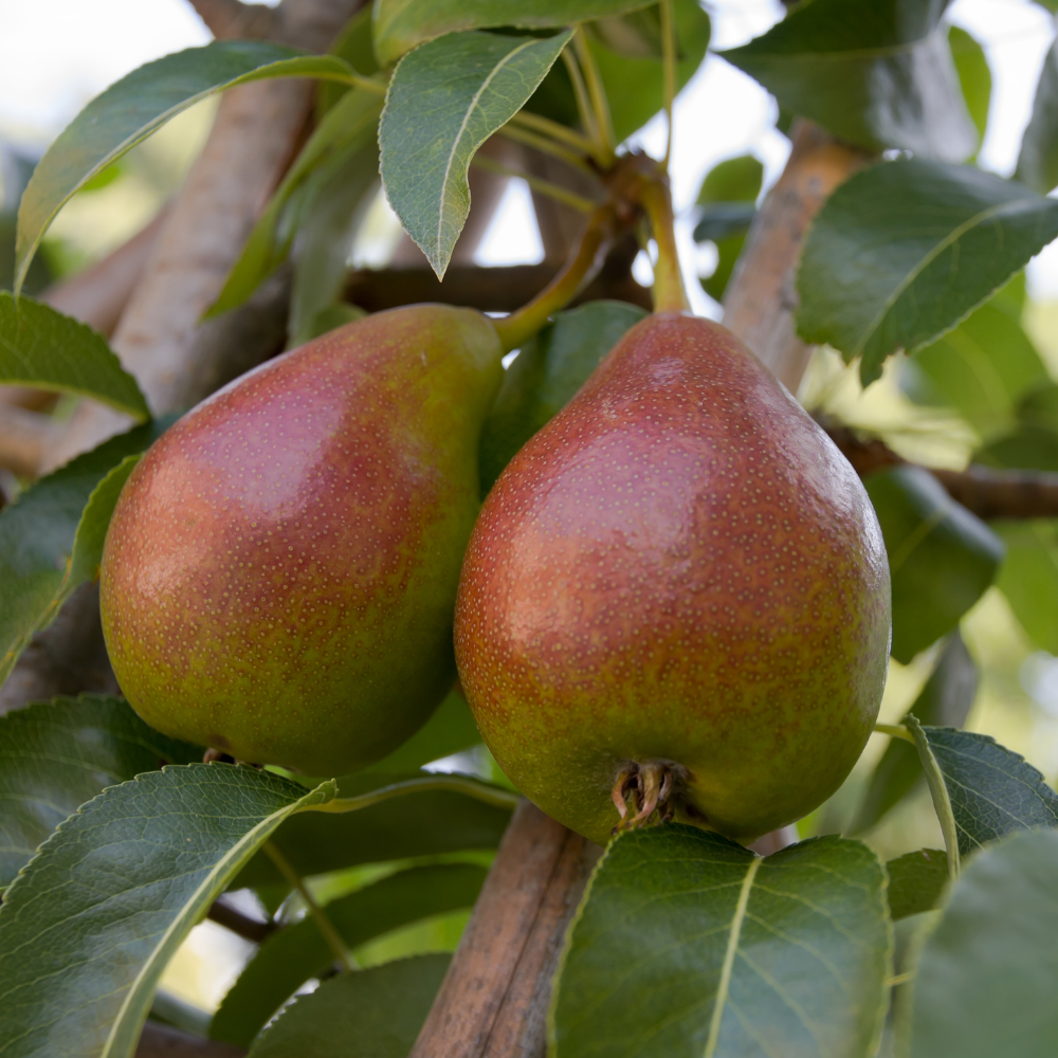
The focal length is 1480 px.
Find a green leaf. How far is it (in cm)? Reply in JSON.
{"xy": [145, 116], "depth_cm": 25.7}
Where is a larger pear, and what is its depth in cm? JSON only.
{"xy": [676, 593], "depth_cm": 20.7}
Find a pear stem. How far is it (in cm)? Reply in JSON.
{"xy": [559, 284], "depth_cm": 29.9}
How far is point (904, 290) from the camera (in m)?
0.28
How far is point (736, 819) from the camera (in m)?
0.22
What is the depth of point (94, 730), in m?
0.26
